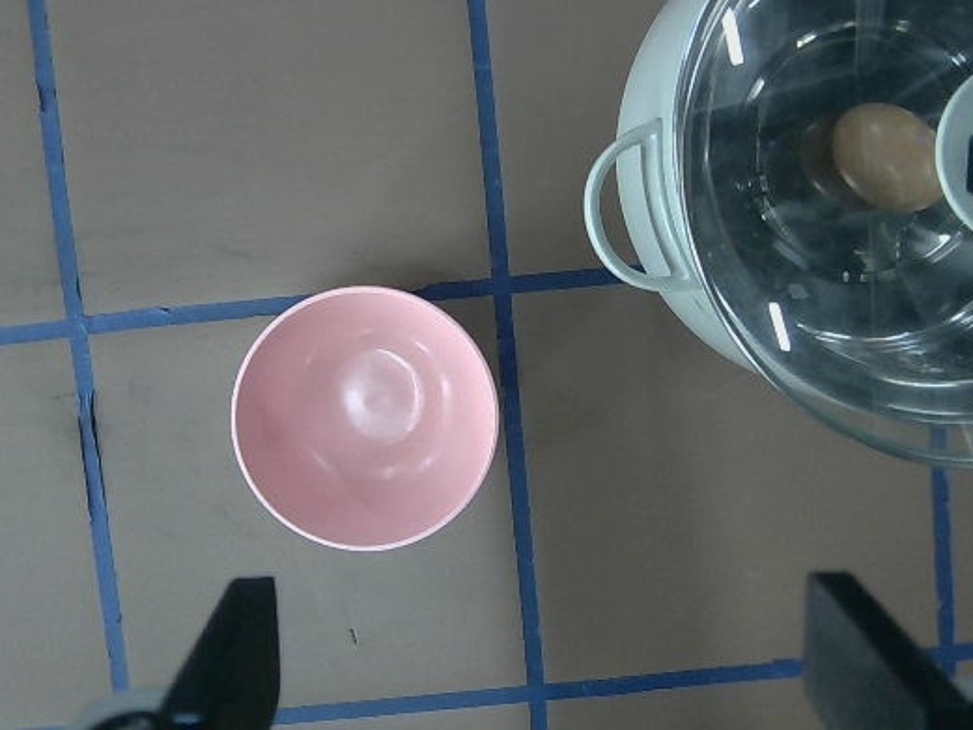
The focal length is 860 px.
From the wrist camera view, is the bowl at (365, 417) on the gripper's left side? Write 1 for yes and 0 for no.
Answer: 1
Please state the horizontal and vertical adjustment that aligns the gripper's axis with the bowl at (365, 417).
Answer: 7.0 centimetres to the left, 4.9 centimetres down
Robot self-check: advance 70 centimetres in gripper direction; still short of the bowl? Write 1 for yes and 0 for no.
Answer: 0
